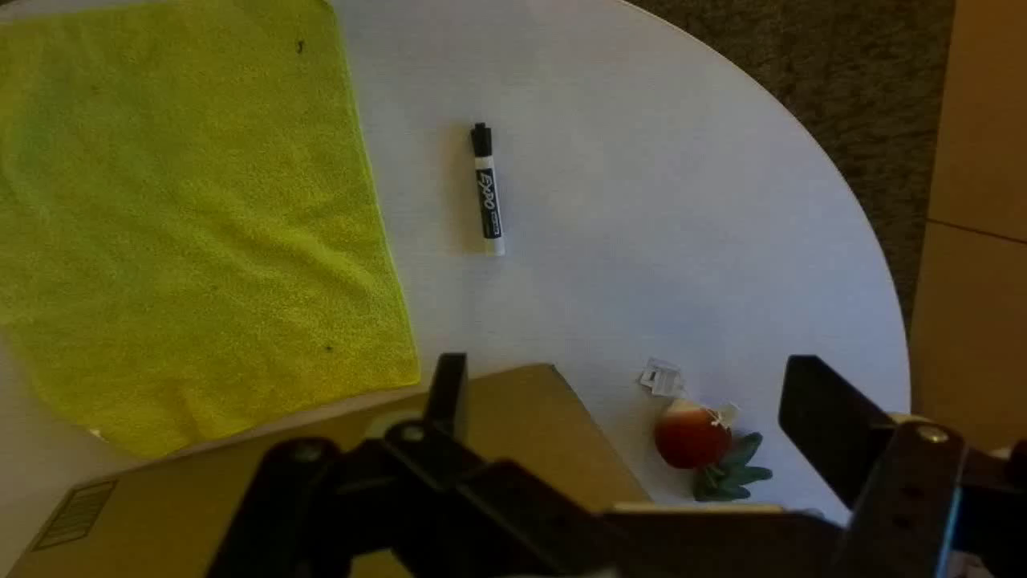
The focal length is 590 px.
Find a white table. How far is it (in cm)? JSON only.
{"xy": [666, 208], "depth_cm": 60.1}
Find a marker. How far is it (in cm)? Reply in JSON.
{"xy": [488, 197], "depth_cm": 54.5}
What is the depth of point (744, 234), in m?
0.63
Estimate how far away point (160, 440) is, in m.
0.55
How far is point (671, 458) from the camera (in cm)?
68.4
